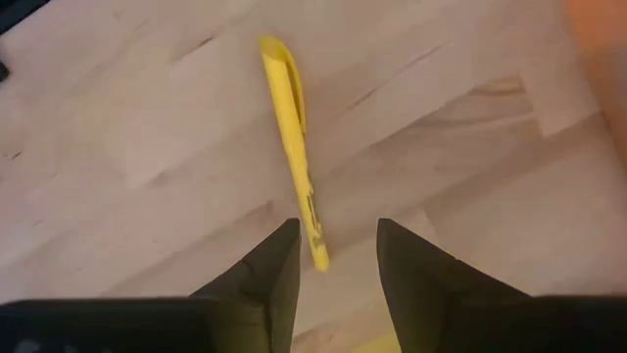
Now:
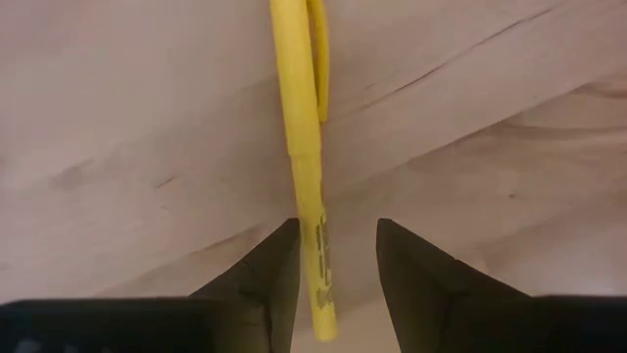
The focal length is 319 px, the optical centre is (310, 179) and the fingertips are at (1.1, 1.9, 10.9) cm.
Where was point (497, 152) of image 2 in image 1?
[422, 139]
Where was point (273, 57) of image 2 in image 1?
[273, 98]
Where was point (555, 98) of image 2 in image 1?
[456, 99]
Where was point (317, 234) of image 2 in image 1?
[308, 202]
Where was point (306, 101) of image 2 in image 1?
[292, 123]
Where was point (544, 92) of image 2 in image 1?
[447, 96]
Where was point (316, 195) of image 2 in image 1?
[305, 177]
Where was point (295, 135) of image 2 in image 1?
[288, 143]
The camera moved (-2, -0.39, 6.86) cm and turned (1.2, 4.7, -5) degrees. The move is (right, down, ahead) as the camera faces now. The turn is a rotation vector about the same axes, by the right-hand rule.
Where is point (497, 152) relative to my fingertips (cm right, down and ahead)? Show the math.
Same point in image 1: (422, 139)
Lens distortion: small
Corrected for the turn = (422, 139) rotated by (-1.2, -4.7, 5) degrees = (396, 155)
Parallax in x = 396 - 497 = -101 px
Pixels from centre = 396 - 310 = 86 px
Depth = (focal length · move right - pixels from centre · move ahead) / parallax = (319 · (-2) - 86 · 6.86) / (-101) = (-638 - 589.96) / (-101) = -1227.96 / (-101) = 12.2 cm
Right of the camera = (x - centre x) · depth / focal length = (497 - 310) · 12.2 / 319 = 7.2 cm
Down from the camera = (y - centre y) · depth / focal length = (152 - 179) · 12.2 / 319 = -1.0 cm
Offset = (right, down, depth) - fingertips = (7.2, -1.0, 12.2) - (1.1, 1.9, 10.9) = (6.1, -2.9, 1.3) cm
If I closed now, would that point be between the fingertips? no
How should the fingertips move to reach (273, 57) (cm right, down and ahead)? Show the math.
Same point in image 1: (273, 98)
Lens distortion: small
Corrected for the turn = (273, 98) rotated by (-1.2, -4.7, 5) degrees = (253, 100)
Parallax in y = 100 - 57 = 43 px
Pixels from centre = 100 - 179 = -79 px
Depth = (focal length · move down - pixels from centre · move ahead) / parallax = (319 · (-0.39) - (-79) · 6.86) / 43 = (-124.41 - (-541.94)) / 43 = 417.53 / 43 = 9.7 cm
Right of the camera = (x - centre x) · depth / focal length = (273 - 310) · 9.7 / 319 = -1.1 cm
Down from the camera = (y - centre y) · depth / focal length = (57 - 179) · 9.7 / 319 = -3.7 cm
Offset = (right, down, depth) - fingertips = (-1.1, -3.7, 9.7) - (1.1, 1.9, 10.9) = (-2.2, -5.6, -1.2) cm
If I closed now, would that point be between the fingertips? no
